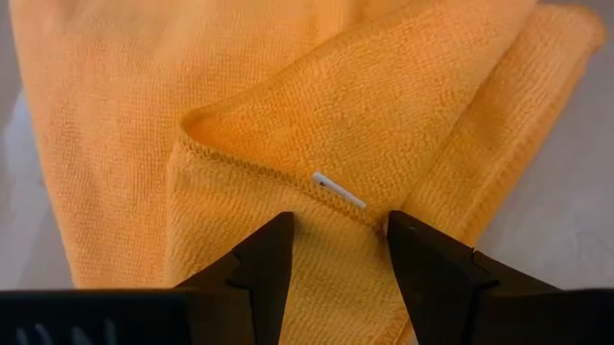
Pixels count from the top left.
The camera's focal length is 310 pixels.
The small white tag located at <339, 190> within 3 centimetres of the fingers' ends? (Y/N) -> Y.
